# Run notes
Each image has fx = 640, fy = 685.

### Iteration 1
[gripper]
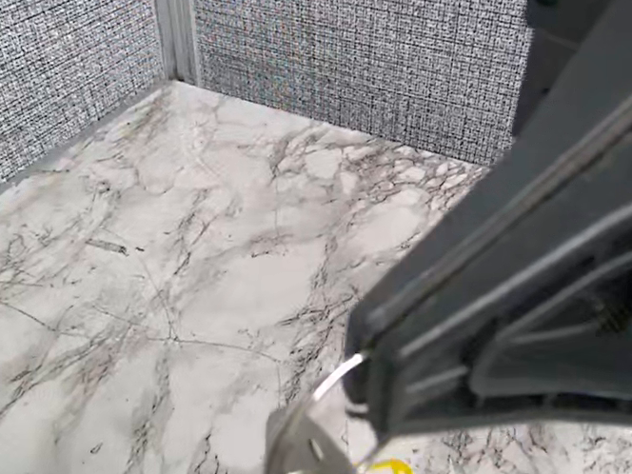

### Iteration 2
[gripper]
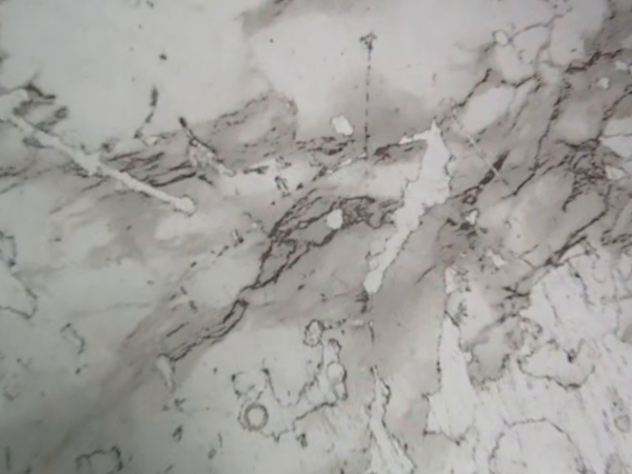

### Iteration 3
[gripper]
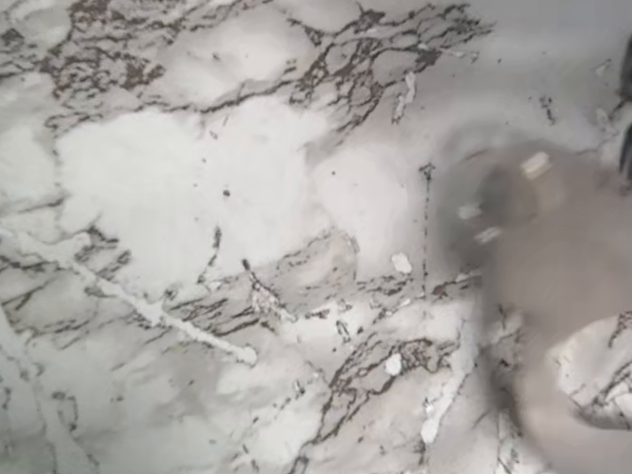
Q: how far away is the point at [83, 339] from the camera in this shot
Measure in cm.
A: 13.0
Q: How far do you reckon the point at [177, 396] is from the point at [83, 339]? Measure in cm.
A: 2.2
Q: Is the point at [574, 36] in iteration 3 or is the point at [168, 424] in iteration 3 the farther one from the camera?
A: point at [574, 36] in iteration 3
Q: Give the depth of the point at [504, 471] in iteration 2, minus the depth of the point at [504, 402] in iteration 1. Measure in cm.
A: 6.1
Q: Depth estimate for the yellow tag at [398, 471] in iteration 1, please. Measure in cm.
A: 41.1
